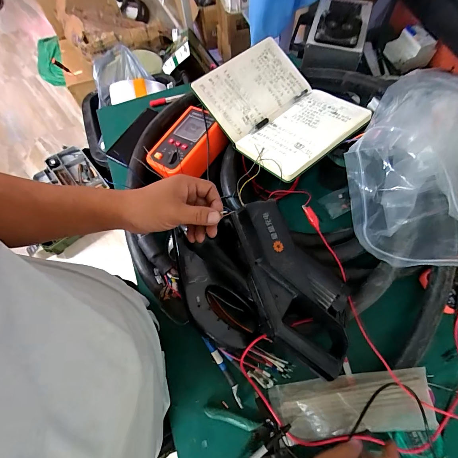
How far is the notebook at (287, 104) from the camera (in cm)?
52.9
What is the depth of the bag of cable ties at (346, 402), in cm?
40.0
